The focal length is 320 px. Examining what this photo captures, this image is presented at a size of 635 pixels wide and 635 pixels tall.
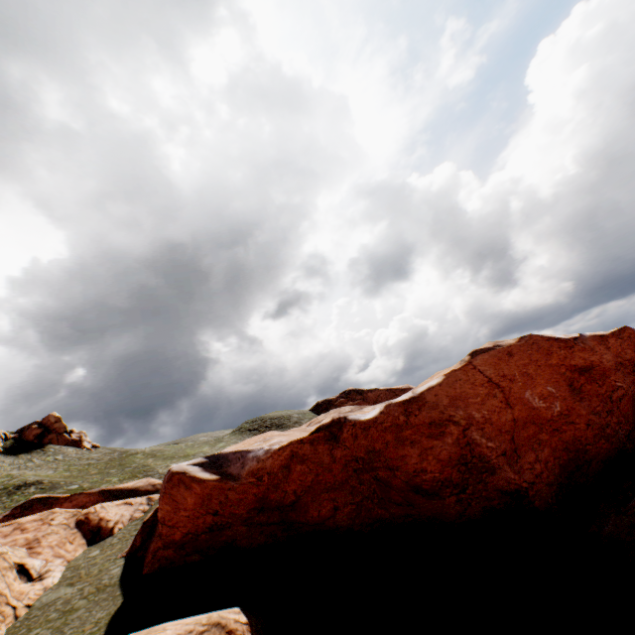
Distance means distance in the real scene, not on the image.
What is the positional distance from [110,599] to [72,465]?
46.0m

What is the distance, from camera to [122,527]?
86.8ft

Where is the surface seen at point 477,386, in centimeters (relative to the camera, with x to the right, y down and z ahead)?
(858, 369, 1700)

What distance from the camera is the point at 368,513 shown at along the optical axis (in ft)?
59.4

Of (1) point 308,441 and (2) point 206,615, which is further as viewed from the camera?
(1) point 308,441

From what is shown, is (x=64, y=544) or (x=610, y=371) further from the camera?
(x=64, y=544)

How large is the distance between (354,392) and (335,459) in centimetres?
4879

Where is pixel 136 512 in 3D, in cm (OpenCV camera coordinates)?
(-1623, 1747, 2845)

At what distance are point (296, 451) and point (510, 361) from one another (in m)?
13.1

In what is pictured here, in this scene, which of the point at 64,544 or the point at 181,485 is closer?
the point at 181,485

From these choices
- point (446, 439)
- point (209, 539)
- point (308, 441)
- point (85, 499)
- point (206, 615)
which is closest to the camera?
point (206, 615)

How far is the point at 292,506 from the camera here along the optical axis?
59.7ft

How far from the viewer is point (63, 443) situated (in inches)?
2468

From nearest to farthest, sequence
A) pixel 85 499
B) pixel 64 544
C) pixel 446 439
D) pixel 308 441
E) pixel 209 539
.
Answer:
pixel 446 439
pixel 308 441
pixel 209 539
pixel 64 544
pixel 85 499

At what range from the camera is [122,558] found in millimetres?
21203

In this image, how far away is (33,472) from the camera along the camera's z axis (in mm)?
47938

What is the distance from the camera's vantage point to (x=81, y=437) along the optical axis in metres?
65.4

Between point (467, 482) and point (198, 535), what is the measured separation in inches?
615

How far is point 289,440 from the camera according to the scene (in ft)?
64.7

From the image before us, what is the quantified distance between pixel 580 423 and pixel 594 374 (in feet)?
11.7

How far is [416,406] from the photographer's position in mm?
16281

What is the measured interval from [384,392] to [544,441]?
4705 cm

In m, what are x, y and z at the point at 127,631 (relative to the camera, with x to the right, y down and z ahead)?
(-8.38, 13.85, 14.00)
